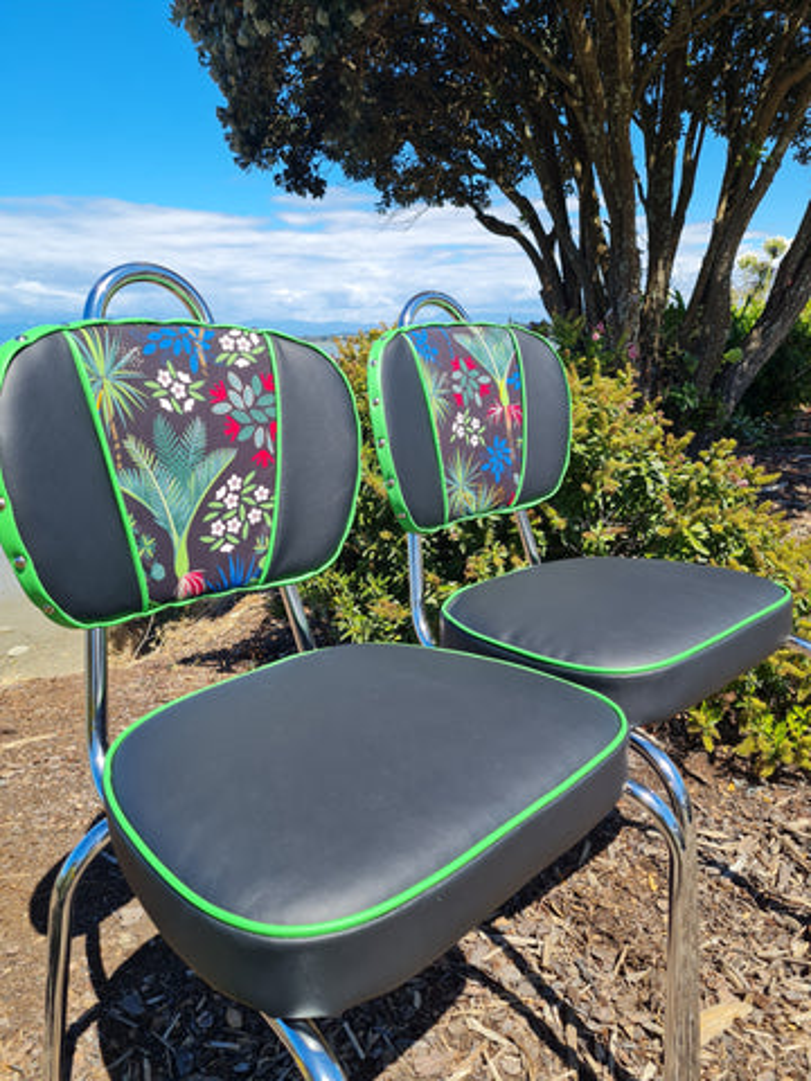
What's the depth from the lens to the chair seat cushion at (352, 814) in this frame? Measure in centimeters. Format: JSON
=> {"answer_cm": 59.4}
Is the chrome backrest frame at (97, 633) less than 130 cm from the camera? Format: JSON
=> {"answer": true}
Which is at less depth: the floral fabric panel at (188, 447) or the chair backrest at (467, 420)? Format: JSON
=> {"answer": "floral fabric panel"}
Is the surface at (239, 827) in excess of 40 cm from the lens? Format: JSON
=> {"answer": true}
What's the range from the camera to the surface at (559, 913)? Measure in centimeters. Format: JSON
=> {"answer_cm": 108.5}
